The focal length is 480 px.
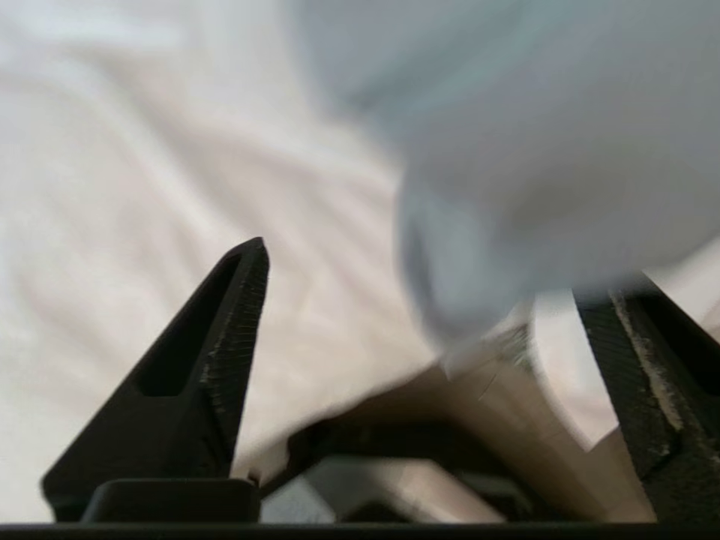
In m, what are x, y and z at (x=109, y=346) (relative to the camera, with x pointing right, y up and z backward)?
(-0.176, -0.054, -0.352)

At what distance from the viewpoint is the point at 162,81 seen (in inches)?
12.42

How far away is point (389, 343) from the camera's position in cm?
33.9

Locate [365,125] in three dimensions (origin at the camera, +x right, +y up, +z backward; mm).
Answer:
(4, 90, -304)

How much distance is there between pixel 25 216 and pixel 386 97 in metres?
0.256

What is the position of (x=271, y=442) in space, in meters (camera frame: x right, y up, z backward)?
(-0.066, -0.129, -0.367)

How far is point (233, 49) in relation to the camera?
12.10 inches

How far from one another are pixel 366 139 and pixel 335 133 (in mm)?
20

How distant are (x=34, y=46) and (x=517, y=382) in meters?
0.390

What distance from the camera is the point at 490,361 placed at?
1.110 feet

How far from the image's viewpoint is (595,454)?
0.350 meters

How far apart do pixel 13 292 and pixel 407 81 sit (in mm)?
304

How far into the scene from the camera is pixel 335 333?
338mm

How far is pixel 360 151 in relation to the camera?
12.17 inches

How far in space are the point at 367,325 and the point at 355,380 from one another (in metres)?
0.043

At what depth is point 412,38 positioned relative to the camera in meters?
0.278

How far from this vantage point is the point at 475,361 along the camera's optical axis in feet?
1.112

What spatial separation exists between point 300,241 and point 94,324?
15.9cm
